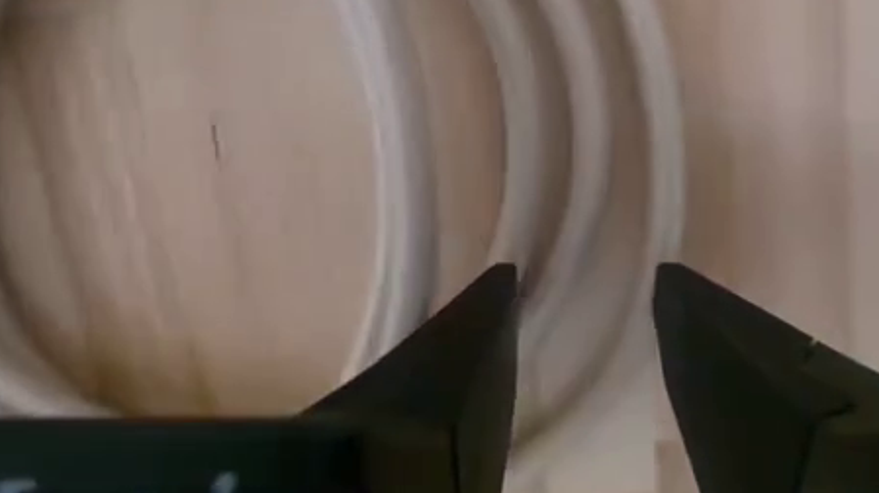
How far to go forward till I'm level with the far-edge coil seen at (325,102)?
0.3in.
is it lined up with the far-edge coil seen at (325,102) within 0.95in or not
Options: Yes | No
No
